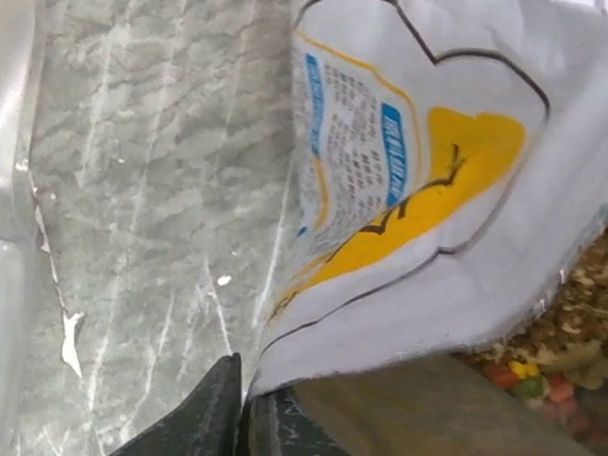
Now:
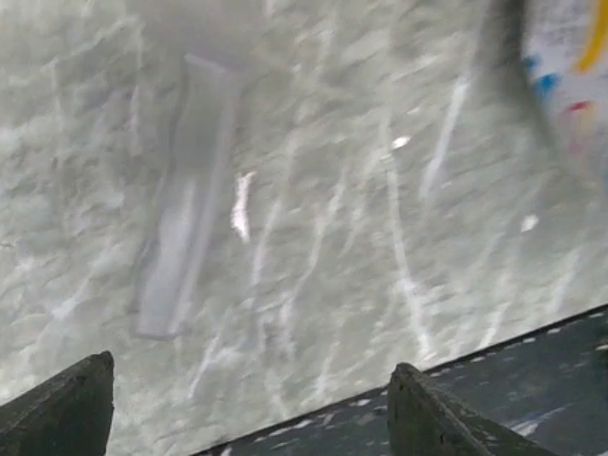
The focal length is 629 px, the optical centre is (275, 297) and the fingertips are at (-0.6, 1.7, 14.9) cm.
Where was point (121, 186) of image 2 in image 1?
out of view
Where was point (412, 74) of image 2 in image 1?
[229, 223]
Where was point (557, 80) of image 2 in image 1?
[305, 232]
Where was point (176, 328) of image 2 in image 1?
[5, 453]
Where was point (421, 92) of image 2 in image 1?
[240, 237]
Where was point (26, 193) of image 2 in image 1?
out of view
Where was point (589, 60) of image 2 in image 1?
[322, 219]
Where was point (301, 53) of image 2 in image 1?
[115, 213]
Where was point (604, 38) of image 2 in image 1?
[327, 204]
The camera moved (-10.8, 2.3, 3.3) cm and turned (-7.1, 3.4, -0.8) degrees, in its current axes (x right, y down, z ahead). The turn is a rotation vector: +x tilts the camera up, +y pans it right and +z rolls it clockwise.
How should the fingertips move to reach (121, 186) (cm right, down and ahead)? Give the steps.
Same point in image 1: out of view, so can't triangulate
Depth ≈ 25.3 cm
Right of the camera = (x - centre x) · depth / focal length = (121 - 275) · 25.3 / 629 = -6.2 cm
Down from the camera = (y - centre y) · depth / focal length = (186 - 297) · 25.3 / 629 = -4.5 cm
From the fingertips = (right, down, depth) - fingertips = (-6.2, -4.5, 25.3) - (-0.6, 1.7, 14.9) = (-5.6, -6.2, 10.4) cm
Between the fingers? no
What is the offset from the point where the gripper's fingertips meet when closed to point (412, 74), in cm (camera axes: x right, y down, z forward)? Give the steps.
Same point in image 1: (229, 223)
Lens distortion: small
Corrected for the turn = (229, 223) rotated by (7.1, -3.4, 0.8) degrees = (191, 141)
Parallax in x = 191 - 412 = -221 px
Pixels from centre = 191 - 275 = -84 px
Depth = (focal length · move right - pixels from centre · move ahead) / parallax = (629 · (-10.8) - (-84) · 3.3) / (-221) = (-6793.2 - (-277.2)) / (-221) = -6516 / (-221) = 29.5 cm
Right of the camera = (x - centre x) · depth / focal length = (412 - 275) · 29.5 / 629 = 6.4 cm
Down from the camera = (y - centre y) · depth / focal length = (74 - 297) · 29.5 / 629 = -10.5 cm
From the fingertips = (right, down, depth) - fingertips = (6.4, -10.5, 29.5) - (-0.6, 1.7, 14.9) = (7.0, -12.2, 14.6) cm
Between the fingers? no
